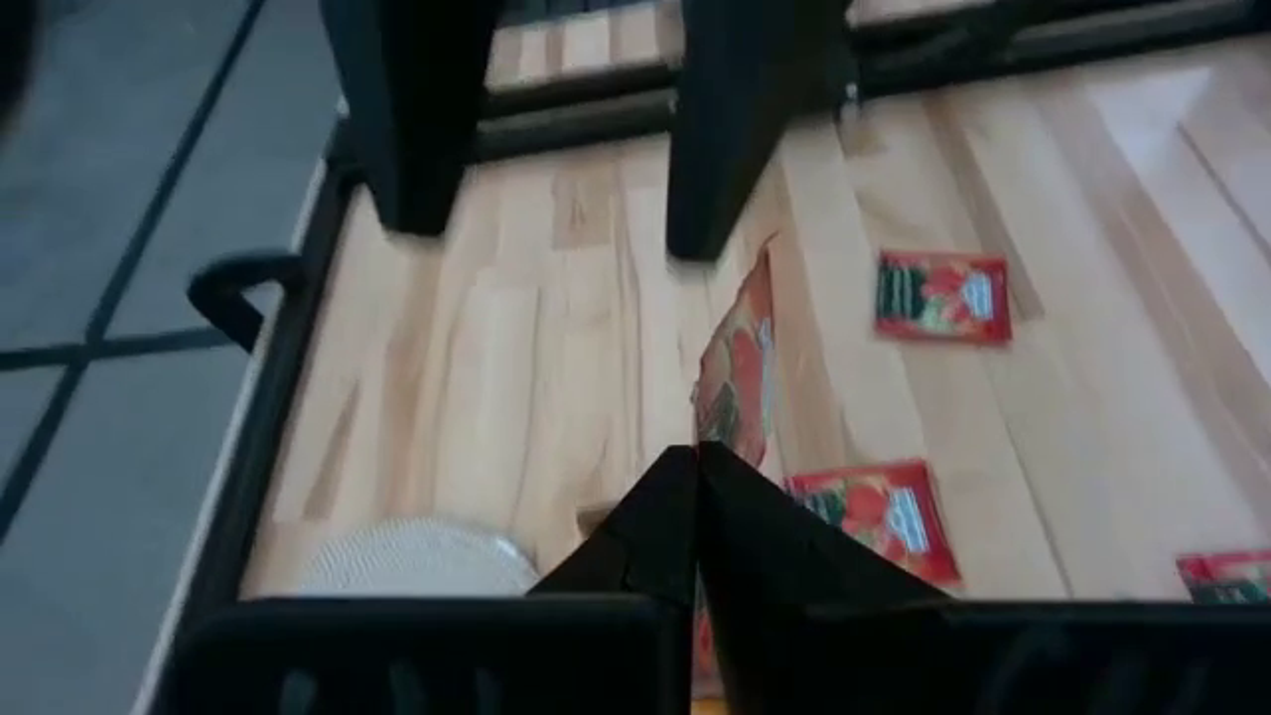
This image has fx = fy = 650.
[request] Before I pick it up, is the red strawberry tea sachet near <942, 300> wider than 5.1cm? Return a boolean.
[reply] true
[request] What distance separates the red strawberry tea sachet near <942, 300> from the camera?
[reply] ~39.0cm
